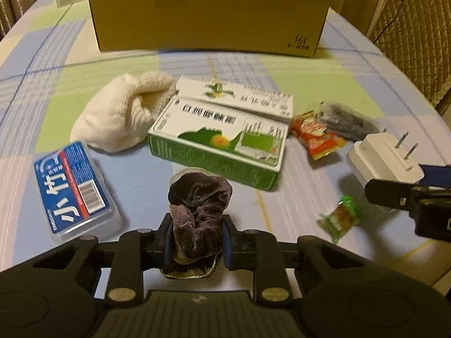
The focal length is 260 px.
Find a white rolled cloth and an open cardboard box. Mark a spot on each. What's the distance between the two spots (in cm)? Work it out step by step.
White rolled cloth: pixel (122, 112), depth ≈ 21.1 cm
Open cardboard box: pixel (206, 4), depth ≈ 29.9 cm
Offset in the image plane ≈ 17.7 cm
Depth offset = 29.9 - 21.1 = 8.8 cm
Total distance = sqrt(offset in the image plane^2 + depth offset^2) = sqrt(17.7^2 + 8.8^2) = 19.8 cm
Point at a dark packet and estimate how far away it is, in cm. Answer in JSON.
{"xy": [347, 121], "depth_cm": 24.8}
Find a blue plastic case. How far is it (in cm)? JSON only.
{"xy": [75, 188], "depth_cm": 17.9}
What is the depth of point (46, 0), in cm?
54.3
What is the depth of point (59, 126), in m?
0.262
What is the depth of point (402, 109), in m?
0.307
